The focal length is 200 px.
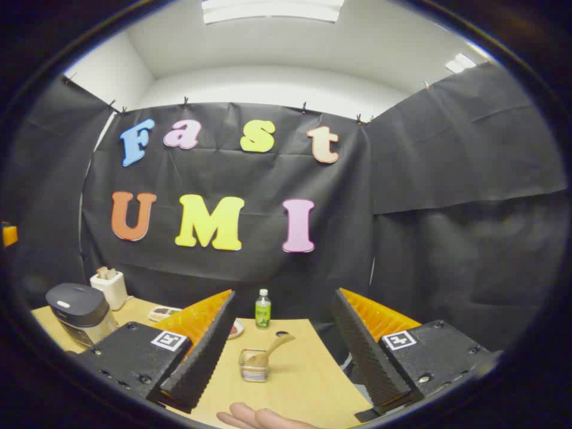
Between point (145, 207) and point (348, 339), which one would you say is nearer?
point (348, 339)

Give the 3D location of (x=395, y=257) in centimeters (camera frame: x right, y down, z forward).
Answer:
(54.2, 23.9, 82.1)

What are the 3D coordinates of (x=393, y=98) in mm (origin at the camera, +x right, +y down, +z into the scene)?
(1019, -1251, 1275)

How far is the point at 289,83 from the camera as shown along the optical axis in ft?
3.802

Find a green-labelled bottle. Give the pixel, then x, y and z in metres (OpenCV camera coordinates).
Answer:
[263, 309], at (-0.087, 0.418, 0.660)

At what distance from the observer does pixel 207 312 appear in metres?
0.103

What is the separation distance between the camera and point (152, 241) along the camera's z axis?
2.701ft

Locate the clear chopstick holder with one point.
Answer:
(253,364)

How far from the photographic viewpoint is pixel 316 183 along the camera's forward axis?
1021mm

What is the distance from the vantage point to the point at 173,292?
80.8cm

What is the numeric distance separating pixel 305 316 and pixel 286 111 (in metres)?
1.401

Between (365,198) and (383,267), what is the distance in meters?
0.446

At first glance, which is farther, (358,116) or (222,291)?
(358,116)

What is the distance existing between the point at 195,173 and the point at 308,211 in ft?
2.122

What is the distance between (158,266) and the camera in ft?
2.658

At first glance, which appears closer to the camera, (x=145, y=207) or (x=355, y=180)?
(x=145, y=207)

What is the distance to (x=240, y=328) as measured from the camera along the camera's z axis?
620 mm

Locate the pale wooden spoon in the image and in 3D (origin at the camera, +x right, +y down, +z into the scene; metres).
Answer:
(273, 348), at (-0.029, 0.387, 0.376)

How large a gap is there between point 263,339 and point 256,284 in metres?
0.360

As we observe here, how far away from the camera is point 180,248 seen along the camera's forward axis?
861 mm
